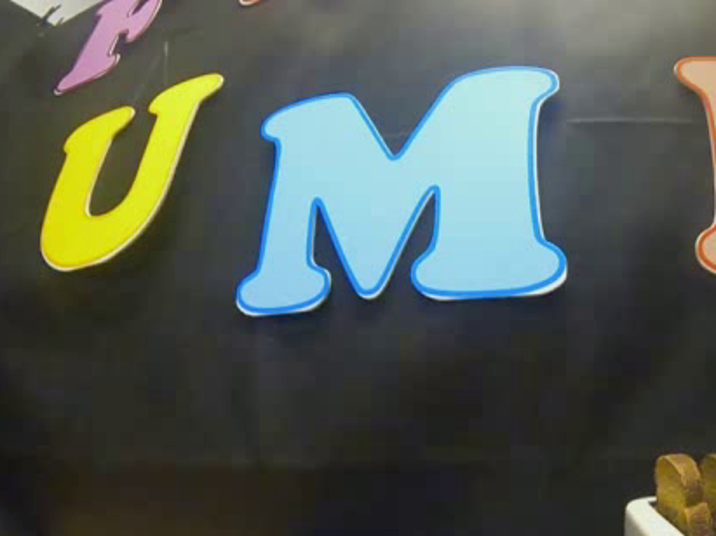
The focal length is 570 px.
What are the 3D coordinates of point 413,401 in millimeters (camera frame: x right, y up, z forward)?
(50, -139, 498)

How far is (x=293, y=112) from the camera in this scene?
2.138 feet

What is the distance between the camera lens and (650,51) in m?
0.56

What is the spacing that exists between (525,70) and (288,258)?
0.35m

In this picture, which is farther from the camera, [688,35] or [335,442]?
[688,35]

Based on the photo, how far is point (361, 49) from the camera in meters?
0.67

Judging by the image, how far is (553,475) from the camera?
0.44m

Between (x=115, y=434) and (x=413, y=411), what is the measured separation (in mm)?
387

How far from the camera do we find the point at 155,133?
715 mm

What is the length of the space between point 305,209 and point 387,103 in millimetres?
165

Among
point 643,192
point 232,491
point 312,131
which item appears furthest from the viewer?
point 312,131

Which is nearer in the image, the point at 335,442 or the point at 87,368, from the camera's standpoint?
the point at 335,442

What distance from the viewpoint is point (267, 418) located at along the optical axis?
54.5 centimetres

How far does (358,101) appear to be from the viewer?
0.63m

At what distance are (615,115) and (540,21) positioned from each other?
19.4 cm

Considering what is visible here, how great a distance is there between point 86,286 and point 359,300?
15.49 inches

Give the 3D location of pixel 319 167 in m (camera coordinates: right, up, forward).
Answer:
(-0.046, 0.124, 0.605)

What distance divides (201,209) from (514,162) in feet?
1.16

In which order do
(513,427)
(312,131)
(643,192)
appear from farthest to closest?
(312,131)
(643,192)
(513,427)

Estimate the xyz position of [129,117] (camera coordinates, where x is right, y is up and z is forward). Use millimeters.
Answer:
(-349, 269, 758)

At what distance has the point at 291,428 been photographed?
1.749 feet

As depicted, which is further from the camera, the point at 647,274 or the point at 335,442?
the point at 335,442

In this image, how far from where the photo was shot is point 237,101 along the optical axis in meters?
0.69
